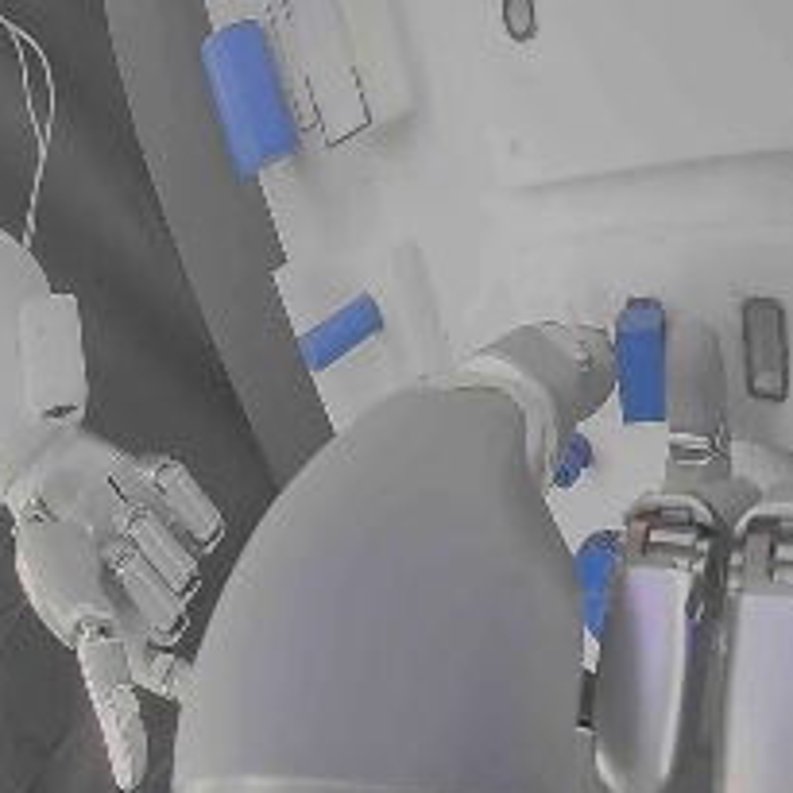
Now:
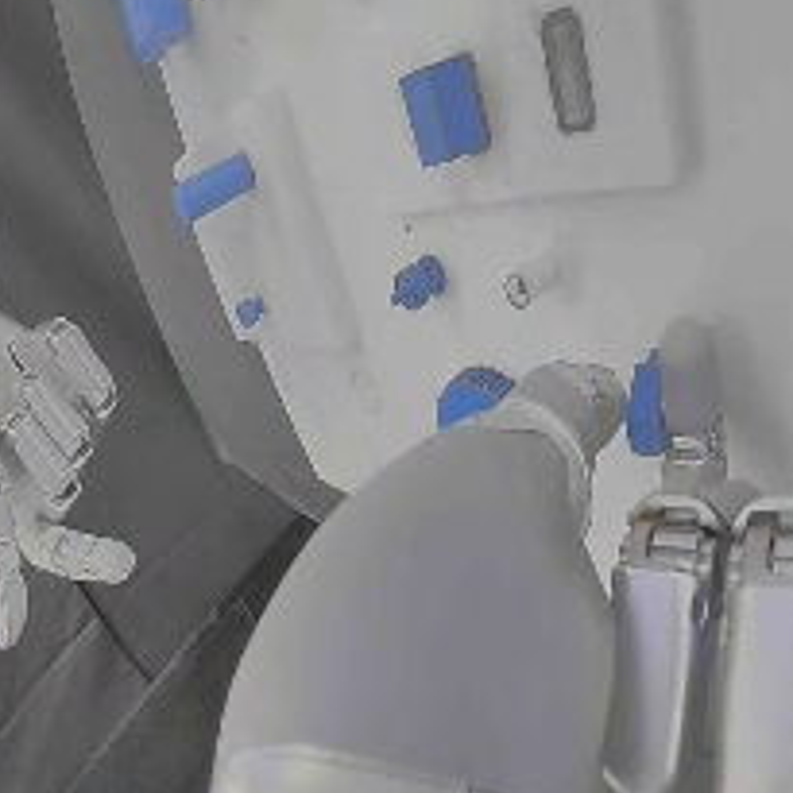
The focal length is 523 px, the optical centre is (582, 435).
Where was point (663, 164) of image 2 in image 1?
out of view
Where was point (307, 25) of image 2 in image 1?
[452, 197]
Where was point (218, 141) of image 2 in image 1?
[336, 275]
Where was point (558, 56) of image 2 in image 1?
[757, 333]
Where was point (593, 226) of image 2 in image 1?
[763, 460]
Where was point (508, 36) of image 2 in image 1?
[706, 301]
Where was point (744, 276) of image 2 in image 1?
out of view
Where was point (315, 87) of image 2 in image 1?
[459, 258]
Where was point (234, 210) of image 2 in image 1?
[357, 352]
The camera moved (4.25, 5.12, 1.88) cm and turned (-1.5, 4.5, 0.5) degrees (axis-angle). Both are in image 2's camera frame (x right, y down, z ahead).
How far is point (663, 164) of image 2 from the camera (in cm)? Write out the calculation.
Match in image 1: out of view, so can't triangulate
Depth ≈ 12.0 cm
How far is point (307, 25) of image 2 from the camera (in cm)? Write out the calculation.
Match in image 1: (452, 197)
Lens distortion: too large to triangulate
Depth ≈ 16.4 cm
